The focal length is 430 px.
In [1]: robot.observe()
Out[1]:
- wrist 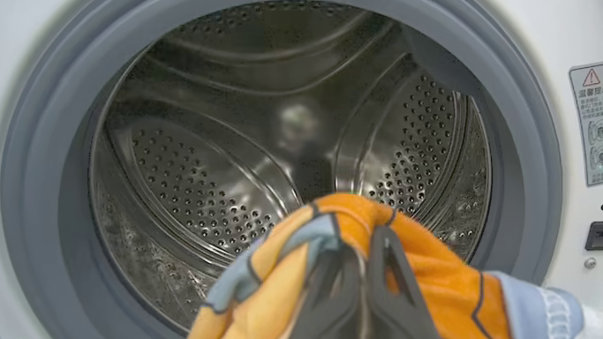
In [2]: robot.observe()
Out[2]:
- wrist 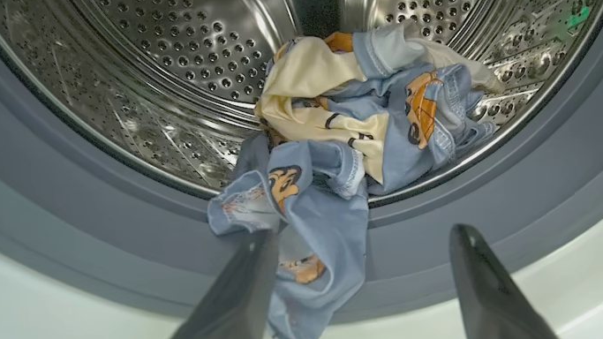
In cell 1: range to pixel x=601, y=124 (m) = 0.25
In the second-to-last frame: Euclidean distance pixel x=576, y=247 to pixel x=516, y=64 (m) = 0.14
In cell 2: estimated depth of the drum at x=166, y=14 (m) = 0.50
